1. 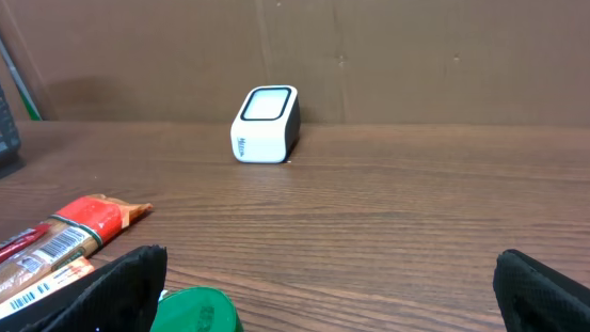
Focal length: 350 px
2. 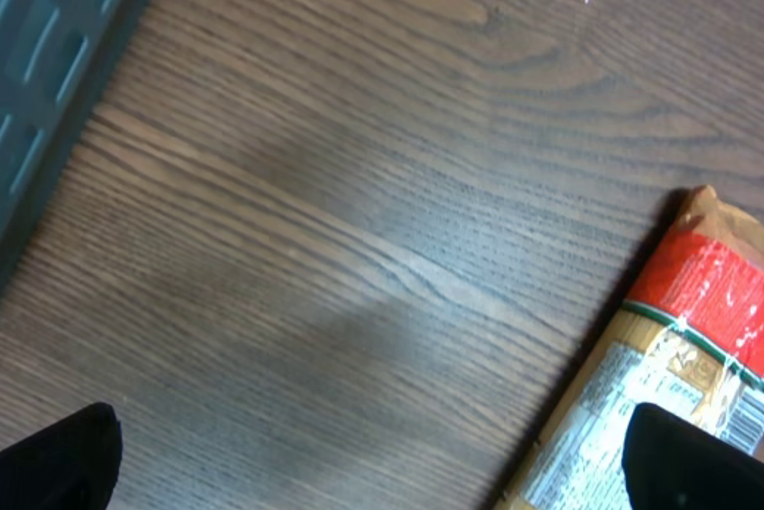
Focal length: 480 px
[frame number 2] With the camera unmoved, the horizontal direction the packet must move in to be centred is left.
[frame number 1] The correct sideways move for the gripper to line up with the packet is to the left.
